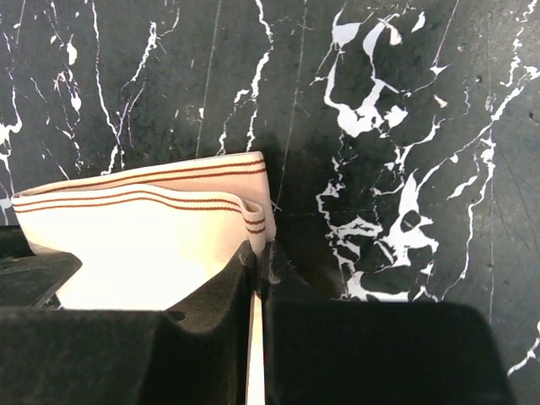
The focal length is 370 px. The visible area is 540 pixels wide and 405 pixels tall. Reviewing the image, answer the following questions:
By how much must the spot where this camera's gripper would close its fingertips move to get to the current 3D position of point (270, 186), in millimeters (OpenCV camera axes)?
(4, -26, 9)

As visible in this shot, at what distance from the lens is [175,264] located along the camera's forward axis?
182 mm

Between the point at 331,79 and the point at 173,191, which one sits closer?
the point at 331,79

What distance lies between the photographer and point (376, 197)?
0.144 m

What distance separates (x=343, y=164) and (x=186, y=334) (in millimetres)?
113

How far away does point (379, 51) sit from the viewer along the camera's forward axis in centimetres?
12.5

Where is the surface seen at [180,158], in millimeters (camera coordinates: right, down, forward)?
(-41, -20, 170)

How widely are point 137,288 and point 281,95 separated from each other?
0.127 metres

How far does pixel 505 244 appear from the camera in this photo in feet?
0.437

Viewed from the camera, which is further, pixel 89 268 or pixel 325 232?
pixel 89 268

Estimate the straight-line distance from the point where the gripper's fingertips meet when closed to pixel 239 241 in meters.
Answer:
0.015

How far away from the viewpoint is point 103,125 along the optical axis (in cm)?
17.8

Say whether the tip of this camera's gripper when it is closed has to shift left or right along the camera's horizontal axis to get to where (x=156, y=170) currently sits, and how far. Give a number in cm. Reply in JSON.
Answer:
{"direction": "left", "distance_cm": 4.7}

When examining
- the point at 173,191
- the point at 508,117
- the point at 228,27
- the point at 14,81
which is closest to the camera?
the point at 508,117

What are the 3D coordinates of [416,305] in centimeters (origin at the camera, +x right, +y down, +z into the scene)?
(1.4, 1.0, 3.4)

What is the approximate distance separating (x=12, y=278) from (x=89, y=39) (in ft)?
0.383

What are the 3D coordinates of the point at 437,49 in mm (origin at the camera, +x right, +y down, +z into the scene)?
(55, -50, 118)

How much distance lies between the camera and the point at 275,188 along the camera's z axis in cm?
15.8

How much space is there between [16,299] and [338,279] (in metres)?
0.153

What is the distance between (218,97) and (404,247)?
9.8cm

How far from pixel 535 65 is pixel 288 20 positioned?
82mm

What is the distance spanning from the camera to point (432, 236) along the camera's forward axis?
14.2 cm

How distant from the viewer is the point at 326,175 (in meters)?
0.148

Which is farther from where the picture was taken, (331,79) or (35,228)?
(35,228)

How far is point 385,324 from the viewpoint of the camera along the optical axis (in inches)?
1.27

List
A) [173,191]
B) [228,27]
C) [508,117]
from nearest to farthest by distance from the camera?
[508,117] < [228,27] < [173,191]

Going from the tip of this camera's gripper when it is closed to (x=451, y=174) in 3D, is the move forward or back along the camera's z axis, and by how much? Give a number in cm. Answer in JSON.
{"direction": "back", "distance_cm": 1.8}
